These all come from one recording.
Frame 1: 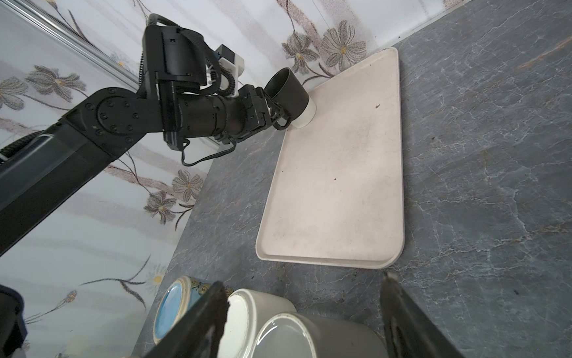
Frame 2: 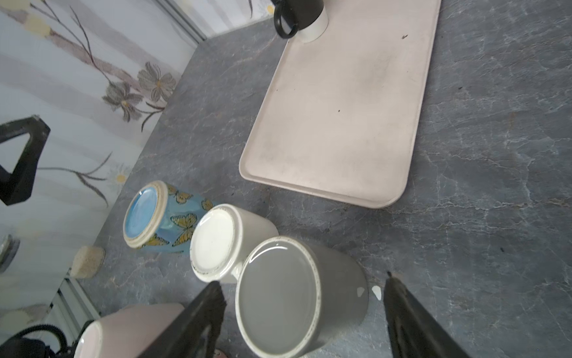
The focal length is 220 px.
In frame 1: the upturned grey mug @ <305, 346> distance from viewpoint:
17 centimetres
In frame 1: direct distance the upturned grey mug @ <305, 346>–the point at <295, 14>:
54 centimetres
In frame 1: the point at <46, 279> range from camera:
58 centimetres
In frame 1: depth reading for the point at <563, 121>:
19 centimetres
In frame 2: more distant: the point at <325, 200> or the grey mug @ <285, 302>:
the point at <325, 200>
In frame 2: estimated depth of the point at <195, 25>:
73 centimetres
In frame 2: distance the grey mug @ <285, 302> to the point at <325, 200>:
15 centimetres
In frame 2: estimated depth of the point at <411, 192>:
24 centimetres
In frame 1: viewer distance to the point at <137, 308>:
68 centimetres
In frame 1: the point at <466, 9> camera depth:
33 centimetres
